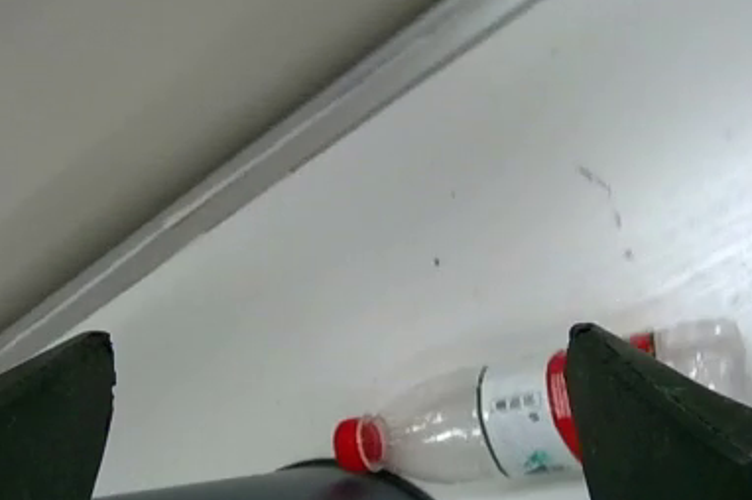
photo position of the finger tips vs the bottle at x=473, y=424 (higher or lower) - higher
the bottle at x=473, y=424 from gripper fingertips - 0.27 meters
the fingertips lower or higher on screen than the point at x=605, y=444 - higher
